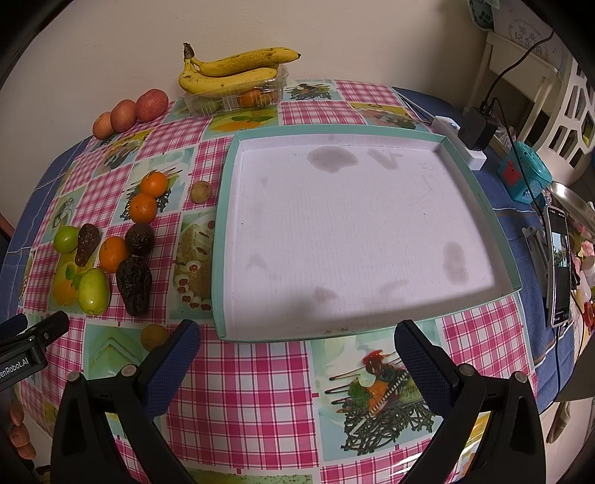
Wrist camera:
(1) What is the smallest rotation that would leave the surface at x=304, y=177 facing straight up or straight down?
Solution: Roughly 1 degree
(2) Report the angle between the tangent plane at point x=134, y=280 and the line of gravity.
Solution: Roughly 47 degrees
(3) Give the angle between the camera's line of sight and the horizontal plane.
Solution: Roughly 59 degrees
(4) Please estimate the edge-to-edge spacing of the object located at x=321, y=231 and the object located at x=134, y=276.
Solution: Roughly 69 mm
